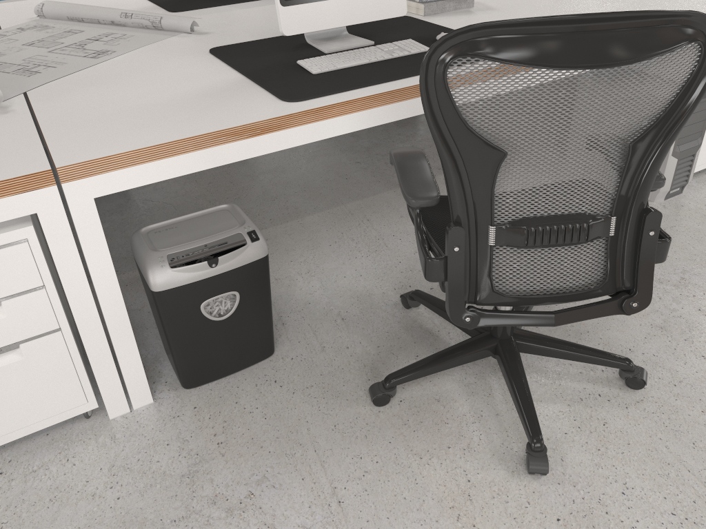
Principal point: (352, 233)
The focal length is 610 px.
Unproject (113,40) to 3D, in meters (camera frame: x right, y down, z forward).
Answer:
(-0.92, -0.74, 2.34)

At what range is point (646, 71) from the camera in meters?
1.16

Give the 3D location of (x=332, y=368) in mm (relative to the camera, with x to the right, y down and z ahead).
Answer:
(-62, 413, 1874)

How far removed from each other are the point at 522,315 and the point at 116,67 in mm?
1515

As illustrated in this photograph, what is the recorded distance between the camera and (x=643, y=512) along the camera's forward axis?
1.43m

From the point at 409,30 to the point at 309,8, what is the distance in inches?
17.9

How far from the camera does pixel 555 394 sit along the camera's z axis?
1751 millimetres

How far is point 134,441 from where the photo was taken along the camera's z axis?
5.45 feet

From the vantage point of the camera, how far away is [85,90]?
182 centimetres

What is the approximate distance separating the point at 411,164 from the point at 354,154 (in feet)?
5.73

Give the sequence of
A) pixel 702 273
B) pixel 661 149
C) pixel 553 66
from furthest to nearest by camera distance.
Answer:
pixel 702 273 > pixel 661 149 > pixel 553 66

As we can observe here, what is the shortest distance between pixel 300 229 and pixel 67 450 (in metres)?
1.24

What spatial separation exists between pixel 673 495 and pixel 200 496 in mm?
1147

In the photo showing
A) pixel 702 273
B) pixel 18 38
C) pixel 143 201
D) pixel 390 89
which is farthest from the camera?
pixel 143 201

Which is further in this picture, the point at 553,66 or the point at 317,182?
the point at 317,182

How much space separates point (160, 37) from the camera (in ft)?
7.71

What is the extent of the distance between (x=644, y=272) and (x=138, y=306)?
163 centimetres

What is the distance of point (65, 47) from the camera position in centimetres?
227

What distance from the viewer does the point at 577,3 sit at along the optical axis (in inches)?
102

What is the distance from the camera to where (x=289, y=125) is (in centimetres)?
160

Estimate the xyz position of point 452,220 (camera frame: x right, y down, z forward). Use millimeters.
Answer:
(217, -30, 1333)

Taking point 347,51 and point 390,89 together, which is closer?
point 390,89

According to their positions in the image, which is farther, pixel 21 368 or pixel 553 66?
pixel 21 368
